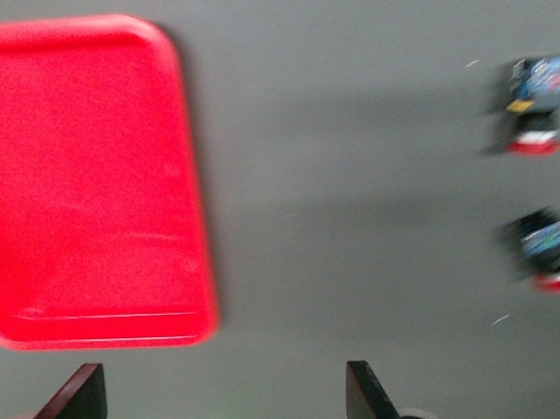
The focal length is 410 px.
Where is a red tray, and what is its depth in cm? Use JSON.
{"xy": [59, 176], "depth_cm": 40.2}
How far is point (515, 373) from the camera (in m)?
0.501
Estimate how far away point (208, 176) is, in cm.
39.7
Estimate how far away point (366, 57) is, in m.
0.345
